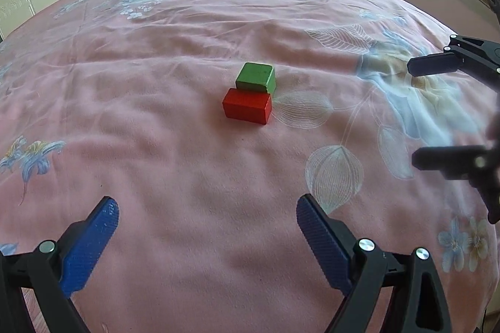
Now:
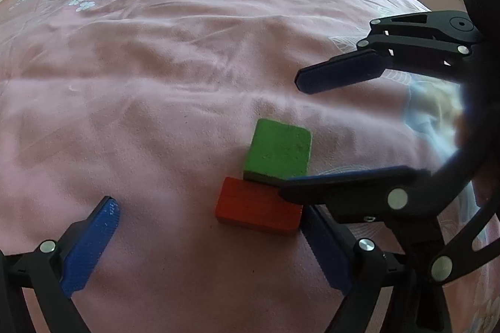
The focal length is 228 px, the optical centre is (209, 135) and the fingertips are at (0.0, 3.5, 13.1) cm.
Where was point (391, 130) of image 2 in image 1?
[340, 76]
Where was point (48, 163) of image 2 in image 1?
[122, 97]
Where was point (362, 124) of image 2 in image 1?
[318, 73]
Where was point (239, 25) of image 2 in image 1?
[245, 25]
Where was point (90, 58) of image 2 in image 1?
[146, 47]
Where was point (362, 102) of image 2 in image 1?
[322, 64]
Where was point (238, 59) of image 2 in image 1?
[243, 45]
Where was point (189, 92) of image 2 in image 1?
[212, 61]
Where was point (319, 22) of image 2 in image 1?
[302, 22]
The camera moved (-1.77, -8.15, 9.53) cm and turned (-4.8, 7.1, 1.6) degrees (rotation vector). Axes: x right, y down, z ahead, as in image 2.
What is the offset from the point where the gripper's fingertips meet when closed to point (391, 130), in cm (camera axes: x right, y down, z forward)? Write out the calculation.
Same point in image 1: (340, 76)
Lens distortion: too large to triangulate
Estimated depth: about 12.5 cm
Right of the camera: about 13.0 cm
Down from the camera: about -0.4 cm
From the fingertips = (right, down, depth) - fingertips = (13.0, -0.4, 12.5) - (0.0, 3.5, 13.1) = (13.0, -3.9, -0.6) cm
If I closed now, would that point be between the fingertips? no
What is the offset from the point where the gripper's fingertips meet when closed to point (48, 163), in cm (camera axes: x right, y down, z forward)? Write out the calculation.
Same point in image 1: (122, 97)
Lens distortion: too large to triangulate
Estimated depth: about 13.0 cm
Right of the camera: about -11.2 cm
Down from the camera: about 1.9 cm
From the fingertips = (right, down, depth) - fingertips = (-11.2, 1.9, 13.0) - (0.0, 3.5, 13.1) = (-11.2, -1.6, -0.1) cm
If I closed now, would that point be between the fingertips? no
